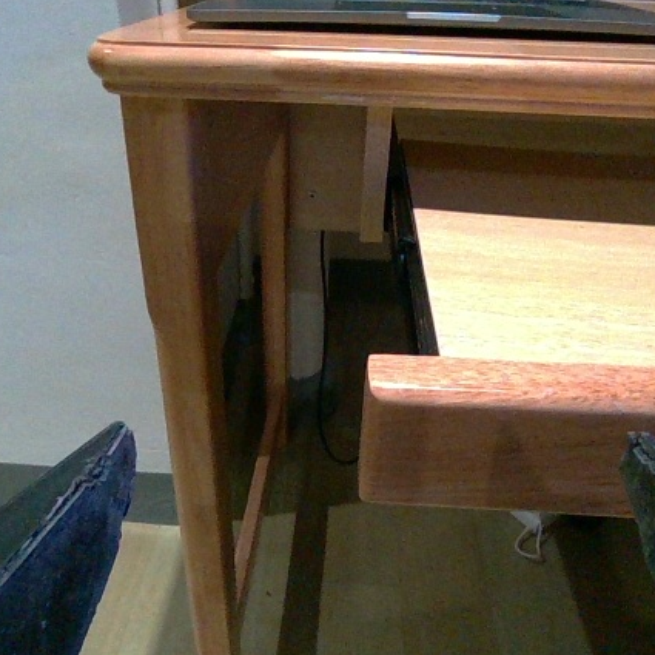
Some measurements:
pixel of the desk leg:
(187, 329)
